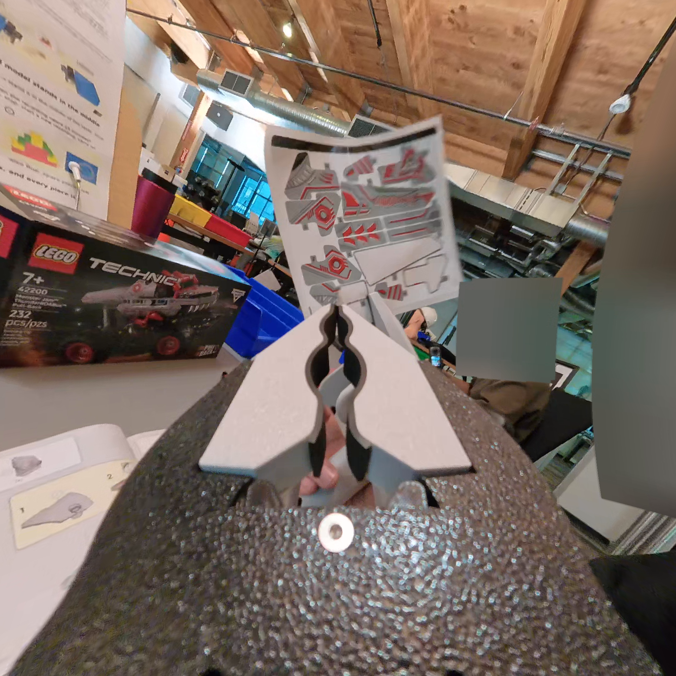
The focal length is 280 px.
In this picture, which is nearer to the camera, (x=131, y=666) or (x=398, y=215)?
(x=131, y=666)

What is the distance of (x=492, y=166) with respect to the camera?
12.485ft

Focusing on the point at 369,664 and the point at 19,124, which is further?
the point at 19,124

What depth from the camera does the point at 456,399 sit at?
8.2 cm

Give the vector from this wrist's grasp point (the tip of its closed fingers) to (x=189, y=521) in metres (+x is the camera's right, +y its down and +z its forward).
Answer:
(-0.029, 0.050, -0.098)

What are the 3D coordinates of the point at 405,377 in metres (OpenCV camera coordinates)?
(0.021, 0.012, 0.090)

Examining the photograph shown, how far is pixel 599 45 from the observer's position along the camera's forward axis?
7.228 ft

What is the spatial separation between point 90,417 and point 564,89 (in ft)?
13.509

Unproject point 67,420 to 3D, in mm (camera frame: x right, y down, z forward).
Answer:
(-233, 71, 244)

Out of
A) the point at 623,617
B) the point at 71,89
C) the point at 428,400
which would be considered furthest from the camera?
the point at 71,89

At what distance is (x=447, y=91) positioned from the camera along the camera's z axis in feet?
11.053

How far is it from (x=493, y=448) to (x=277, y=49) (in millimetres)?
5956

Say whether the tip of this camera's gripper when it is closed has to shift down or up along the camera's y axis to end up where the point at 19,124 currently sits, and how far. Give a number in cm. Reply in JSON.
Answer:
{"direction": "up", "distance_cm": 21.0}

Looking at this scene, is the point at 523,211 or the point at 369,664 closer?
the point at 369,664

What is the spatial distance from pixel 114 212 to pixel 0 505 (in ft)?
1.179

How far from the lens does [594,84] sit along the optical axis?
2.478m

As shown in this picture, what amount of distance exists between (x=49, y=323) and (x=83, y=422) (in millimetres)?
100

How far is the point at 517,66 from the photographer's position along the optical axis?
2669mm

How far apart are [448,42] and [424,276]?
13.318 feet

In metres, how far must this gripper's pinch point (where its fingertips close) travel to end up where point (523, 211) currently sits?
3.953

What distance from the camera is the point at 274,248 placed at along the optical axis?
4.806 metres

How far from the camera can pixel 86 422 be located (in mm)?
251

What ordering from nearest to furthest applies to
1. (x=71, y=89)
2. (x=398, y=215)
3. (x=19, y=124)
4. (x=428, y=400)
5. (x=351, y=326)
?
(x=428, y=400) → (x=351, y=326) → (x=398, y=215) → (x=19, y=124) → (x=71, y=89)

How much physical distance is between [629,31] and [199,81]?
588.1 cm

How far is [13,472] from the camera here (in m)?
0.184

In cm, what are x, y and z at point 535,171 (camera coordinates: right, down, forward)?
(249.7, -209.7, 358.3)

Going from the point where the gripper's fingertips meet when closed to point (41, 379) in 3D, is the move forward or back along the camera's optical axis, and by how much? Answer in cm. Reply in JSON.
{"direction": "forward", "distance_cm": 11.4}
